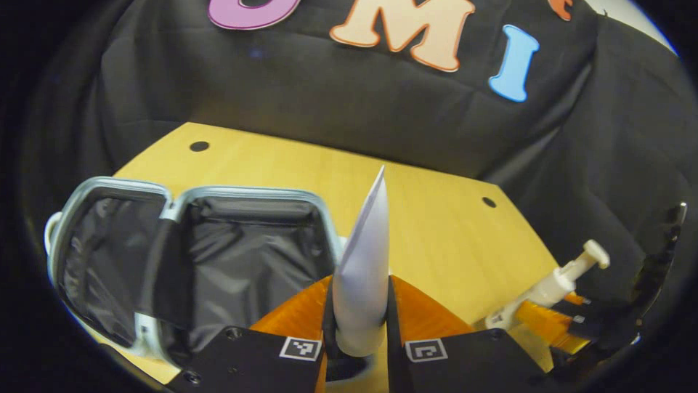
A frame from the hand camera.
In this picture, how far from the camera is point <549, 209> (inches)? Round it. Leave out the unit. Answer: 24
I'm trying to figure out if point <366, 163> or the open suitcase at <207, 266> is closer to the camera. Which? Answer: open suitcase at <207, 266>
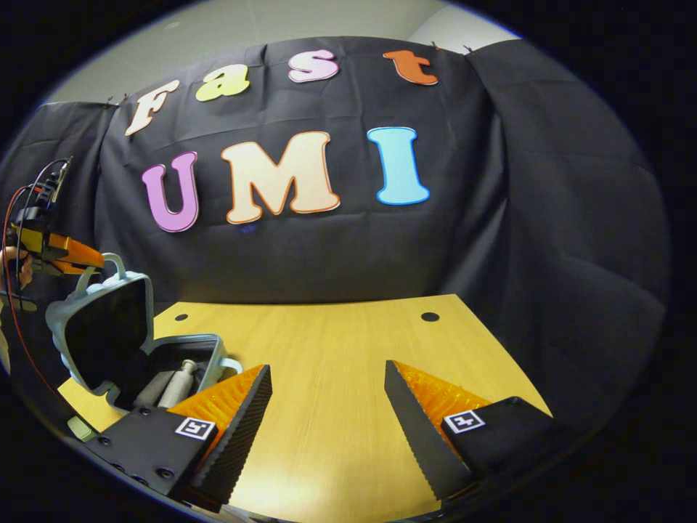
In this picture, how far from the camera is point <319, 124> (inches)? Round it. Leave out the unit. Answer: 26
I'm trying to figure out if point <382, 137> or point <197, 353> is closer to the camera. Which? Answer: point <197, 353>
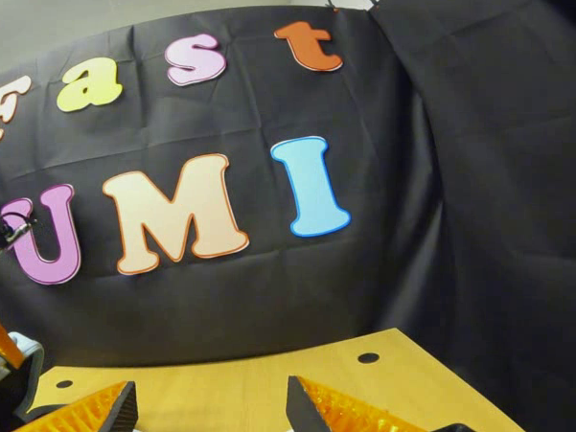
In this picture, how far from the camera is point <117, 189> (inches)? Round it. Leave out the unit. Answer: 30
I'm trying to figure out if point <264, 397> or point <420, 306> is closer to the camera. Which? Answer: point <264, 397>
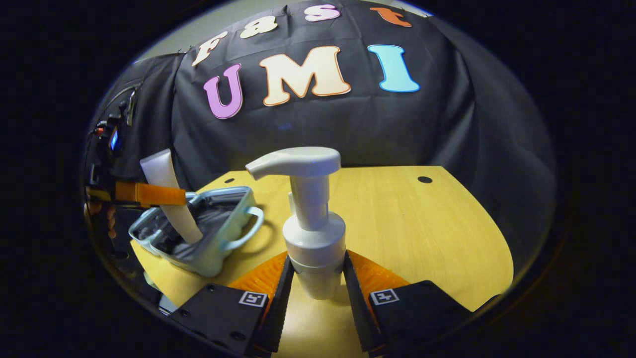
In this picture, how far from the camera is the desk at <422, 233> (inches)? Round it. Leave out the unit. Answer: 11
I'm trying to figure out if point <350, 167> or the pump bottle at <313, 233> is closer to the camera. Which? Answer: pump bottle at <313, 233>
